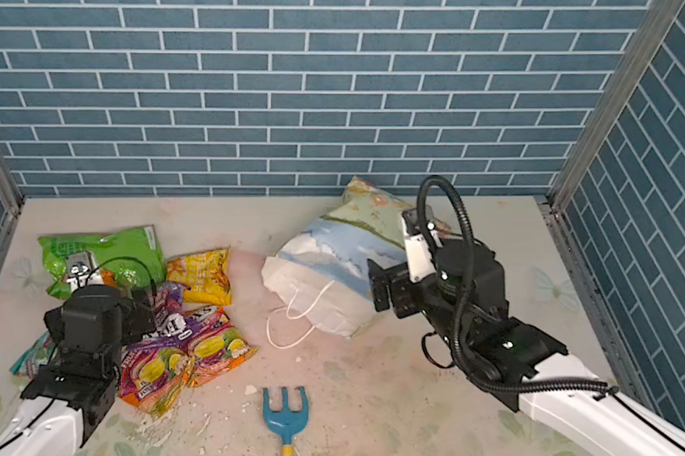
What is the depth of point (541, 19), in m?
0.978
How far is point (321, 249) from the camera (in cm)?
99.8
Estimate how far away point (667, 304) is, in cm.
95.2
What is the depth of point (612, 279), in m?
1.107
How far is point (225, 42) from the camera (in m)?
1.005
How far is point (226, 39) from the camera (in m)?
1.002
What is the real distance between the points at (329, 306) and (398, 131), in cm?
38.5
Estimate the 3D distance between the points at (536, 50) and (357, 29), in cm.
32.4
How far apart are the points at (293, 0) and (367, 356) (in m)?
0.614
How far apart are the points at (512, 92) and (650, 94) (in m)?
0.224
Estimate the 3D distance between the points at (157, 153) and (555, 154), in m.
0.833
